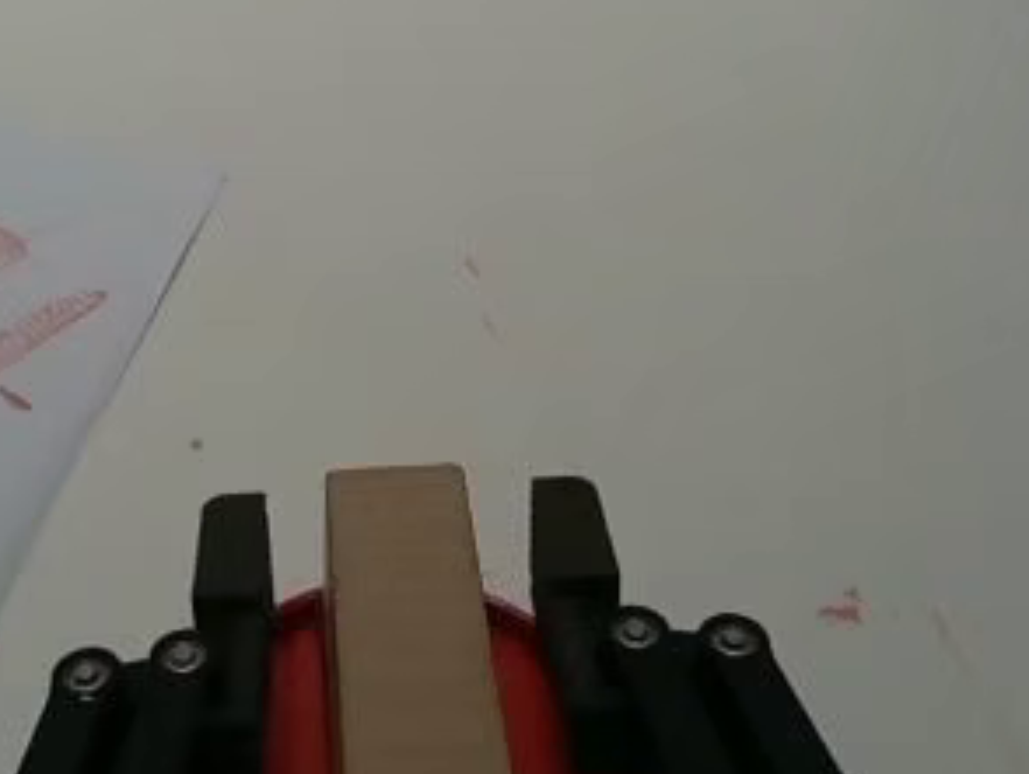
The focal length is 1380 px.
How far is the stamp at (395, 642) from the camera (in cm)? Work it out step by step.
Actual span ≈ 1.7 cm
Edge pixels: (328, 649), (488, 633)
Apparent span = √((488 - 328)² + (649 - 633)²) = 161 px
Distance = focal length · actual span / apparent span = 1380 · 1.7 / 161 = 14.6 cm
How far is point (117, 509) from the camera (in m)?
0.231
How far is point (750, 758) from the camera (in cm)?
12.9
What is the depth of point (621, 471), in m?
0.245
